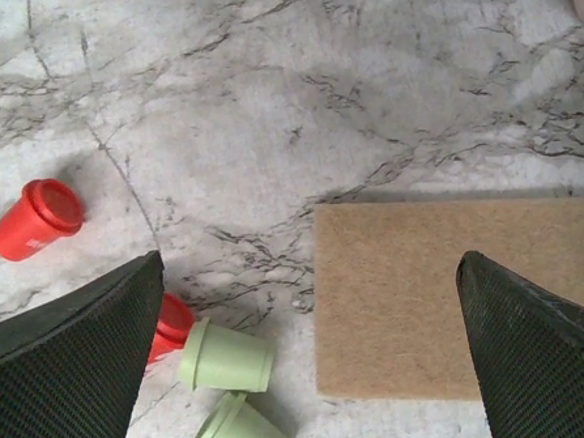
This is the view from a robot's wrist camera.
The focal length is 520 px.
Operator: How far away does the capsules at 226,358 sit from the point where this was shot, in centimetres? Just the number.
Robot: 25
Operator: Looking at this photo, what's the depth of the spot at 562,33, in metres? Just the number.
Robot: 0.28
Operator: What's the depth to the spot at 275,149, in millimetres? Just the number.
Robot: 293
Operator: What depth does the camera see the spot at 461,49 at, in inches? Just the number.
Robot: 11
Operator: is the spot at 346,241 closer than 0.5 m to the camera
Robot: Yes
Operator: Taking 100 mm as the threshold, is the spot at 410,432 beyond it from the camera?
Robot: Yes
